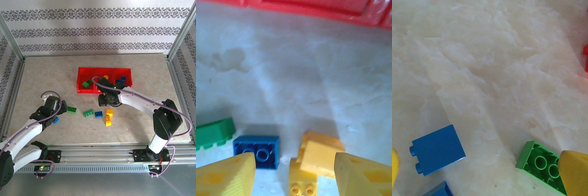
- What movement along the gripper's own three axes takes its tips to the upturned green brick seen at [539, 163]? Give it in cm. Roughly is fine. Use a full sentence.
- Expressed in the hand's own frame, the displacement to the upturned green brick seen at [539, 163] is 6 cm right, 6 cm down and 5 cm forward.
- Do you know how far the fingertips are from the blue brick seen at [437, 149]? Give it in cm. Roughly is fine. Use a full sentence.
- The Euclidean distance from the gripper fingertips to the blue brick seen at [437, 149] is 6 cm.
